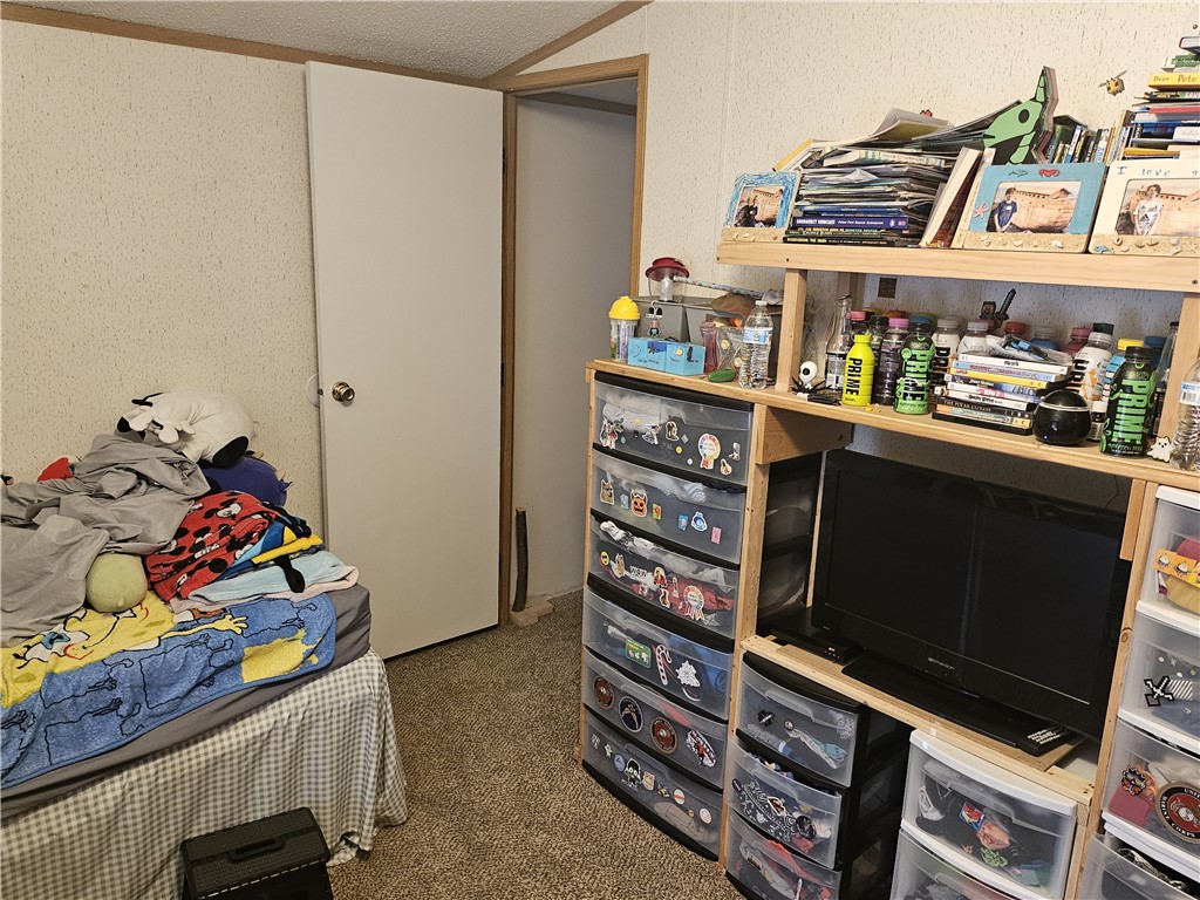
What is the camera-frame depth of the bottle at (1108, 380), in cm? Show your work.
Edge pixels: (1136, 339), (1089, 438)
Real size across the view ≈ 19.7 cm
Size in the image = √((1136 - 1089)² + (438 - 339)²) = 110 px
Focal length ≈ 830 px
Depth = focal length · real size / size in the image = 830 · 19.7 / 110 = 148.6 cm
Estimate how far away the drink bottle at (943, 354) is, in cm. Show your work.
Edge pixels: (937, 319), (935, 392)
Real size across the view ≈ 17.0 cm
Size in the image = √((937 - 935)² + (392 - 319)²) = 73 px
Depth = focal length · real size / size in the image = 830 · 17.0 / 73 = 193.3 cm
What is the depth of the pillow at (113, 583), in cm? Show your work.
Edge pixels: (85, 583), (148, 583)
Real size across the view ≈ 14.2 cm
Size in the image = 148 - 85 = 63 px
Depth = focal length · real size / size in the image = 830 · 14.2 / 63 = 187.1 cm
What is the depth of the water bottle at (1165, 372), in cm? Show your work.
Edge pixels: (1172, 321), (1150, 438)
Real size across the view ≈ 22.0 cm
Size in the image = √((1172 - 1150)² + (438 - 321)²) = 119 px
Depth = focal length · real size / size in the image = 830 · 22.0 / 119 = 153.4 cm
